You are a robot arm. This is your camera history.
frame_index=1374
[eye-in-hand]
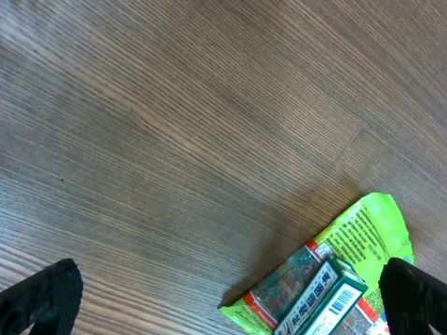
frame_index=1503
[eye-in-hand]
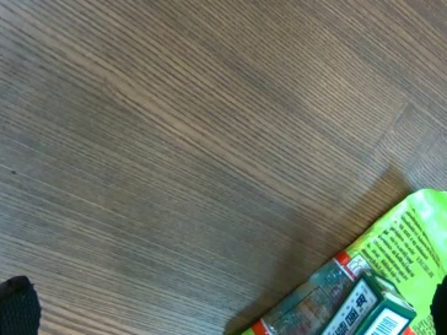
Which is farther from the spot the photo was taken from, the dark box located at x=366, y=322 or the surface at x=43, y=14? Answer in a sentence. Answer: Comparing the dark box located at x=366, y=322 with the surface at x=43, y=14, the object at greater depth is the dark box located at x=366, y=322.
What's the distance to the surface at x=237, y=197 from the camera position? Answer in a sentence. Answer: The distance from the camera to the surface at x=237, y=197 comes out to 24.8 centimetres.
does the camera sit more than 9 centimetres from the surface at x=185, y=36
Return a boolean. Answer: true
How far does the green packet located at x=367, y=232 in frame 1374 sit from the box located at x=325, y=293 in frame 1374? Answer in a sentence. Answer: The direct distance between the box located at x=325, y=293 in frame 1374 and the green packet located at x=367, y=232 in frame 1374 works out to 7.1 centimetres.
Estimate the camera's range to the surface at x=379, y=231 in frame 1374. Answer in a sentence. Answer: Looking through the camera, the surface at x=379, y=231 in frame 1374 is about 27.0 centimetres away.
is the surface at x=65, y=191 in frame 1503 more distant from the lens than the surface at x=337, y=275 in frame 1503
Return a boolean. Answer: false
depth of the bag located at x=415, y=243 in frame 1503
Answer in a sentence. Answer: The camera sees the bag located at x=415, y=243 in frame 1503 at a depth of 26.6 centimetres.
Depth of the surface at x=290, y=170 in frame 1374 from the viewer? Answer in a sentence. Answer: The picture puts the surface at x=290, y=170 in frame 1374 at a depth of 25.3 centimetres.
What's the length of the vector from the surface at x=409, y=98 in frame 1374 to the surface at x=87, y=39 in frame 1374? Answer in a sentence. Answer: The surface at x=409, y=98 in frame 1374 and the surface at x=87, y=39 in frame 1374 sit about 26.3 centimetres from each other.
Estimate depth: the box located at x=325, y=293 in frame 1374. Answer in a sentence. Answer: The picture puts the box located at x=325, y=293 in frame 1374 at a depth of 23.4 centimetres.
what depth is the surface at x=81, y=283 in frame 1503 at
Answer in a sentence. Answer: The range from the camera to the surface at x=81, y=283 in frame 1503 is 24.1 centimetres.
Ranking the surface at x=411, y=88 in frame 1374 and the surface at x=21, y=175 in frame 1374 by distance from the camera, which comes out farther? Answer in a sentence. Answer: Of the surface at x=411, y=88 in frame 1374 and the surface at x=21, y=175 in frame 1374, the one with the larger depth is the surface at x=411, y=88 in frame 1374.
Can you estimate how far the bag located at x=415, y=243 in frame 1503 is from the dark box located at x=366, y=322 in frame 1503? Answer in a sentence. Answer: Measured in 3D, the distance from the dark box located at x=366, y=322 in frame 1503 to the bag located at x=415, y=243 in frame 1503 is 7.0 centimetres.
